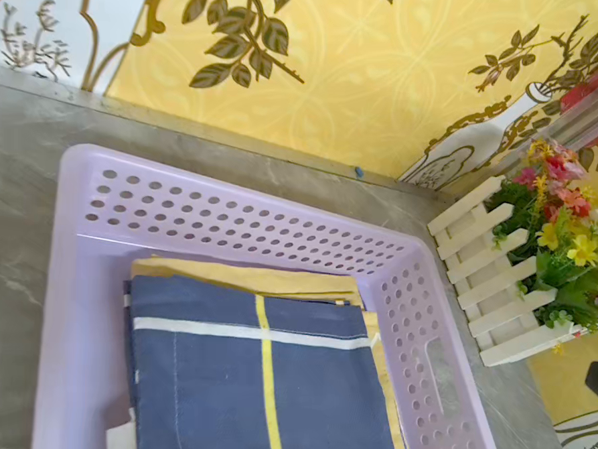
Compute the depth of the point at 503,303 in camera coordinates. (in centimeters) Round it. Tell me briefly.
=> From the viewpoint of this photo, the point at 503,303 is 55 centimeters away.
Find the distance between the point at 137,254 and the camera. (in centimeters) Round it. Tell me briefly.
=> The point at 137,254 has a depth from the camera of 35 centimeters.
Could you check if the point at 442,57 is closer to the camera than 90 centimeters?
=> Yep.
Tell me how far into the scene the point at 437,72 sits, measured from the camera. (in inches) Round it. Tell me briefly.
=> The camera sees the point at 437,72 at a depth of 21 inches.
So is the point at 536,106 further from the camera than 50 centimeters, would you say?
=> Yep.
